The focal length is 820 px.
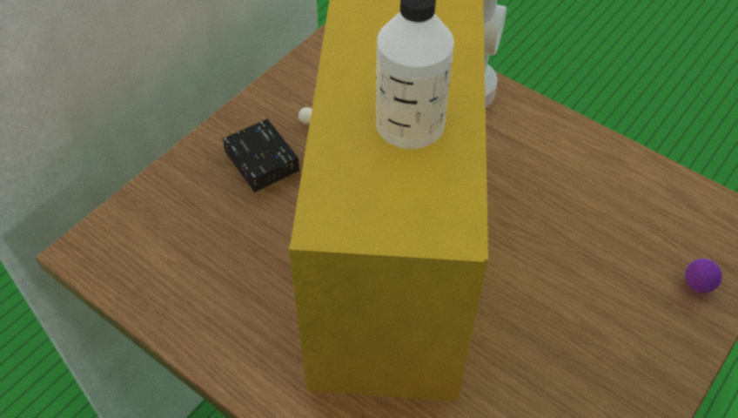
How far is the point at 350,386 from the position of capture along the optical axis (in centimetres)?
92.1

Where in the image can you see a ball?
[703,275]

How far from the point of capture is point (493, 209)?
1.101 m

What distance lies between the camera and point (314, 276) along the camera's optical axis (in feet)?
2.445

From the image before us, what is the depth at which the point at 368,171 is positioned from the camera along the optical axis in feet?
2.521

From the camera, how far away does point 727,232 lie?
1.080 m

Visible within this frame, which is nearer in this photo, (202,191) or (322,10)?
(202,191)

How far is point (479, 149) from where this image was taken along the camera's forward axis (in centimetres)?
78.6

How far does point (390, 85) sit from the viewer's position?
732 millimetres

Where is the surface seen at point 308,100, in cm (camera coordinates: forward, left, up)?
(122.4, 9.0, 16.2)

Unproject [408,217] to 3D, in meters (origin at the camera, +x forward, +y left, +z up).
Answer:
(0.736, -0.036, -0.007)

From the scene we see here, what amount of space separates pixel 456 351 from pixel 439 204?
7.00 inches

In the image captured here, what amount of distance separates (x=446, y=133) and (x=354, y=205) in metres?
0.126

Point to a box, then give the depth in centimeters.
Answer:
[261,155], 111.9 centimeters

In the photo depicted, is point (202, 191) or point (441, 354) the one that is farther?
point (202, 191)

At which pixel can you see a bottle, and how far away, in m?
(412, 76), 0.712 m

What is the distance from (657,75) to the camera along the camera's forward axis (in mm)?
2568

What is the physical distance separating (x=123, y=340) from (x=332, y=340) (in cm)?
77.9

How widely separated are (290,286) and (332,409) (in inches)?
6.85

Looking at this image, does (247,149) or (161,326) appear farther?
(247,149)
